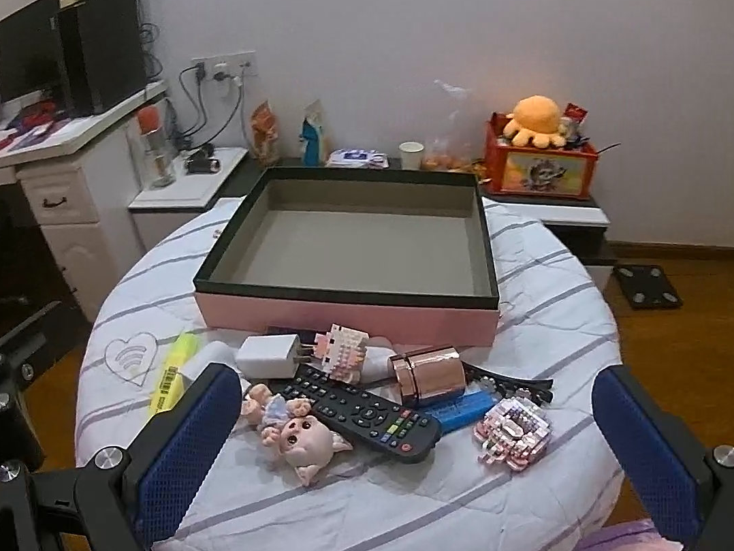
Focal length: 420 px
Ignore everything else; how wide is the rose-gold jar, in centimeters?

5.0 cm

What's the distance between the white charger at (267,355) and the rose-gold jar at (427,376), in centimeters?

13.1 cm

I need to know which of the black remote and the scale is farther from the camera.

The scale

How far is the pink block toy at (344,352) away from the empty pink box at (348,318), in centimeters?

4.8 cm

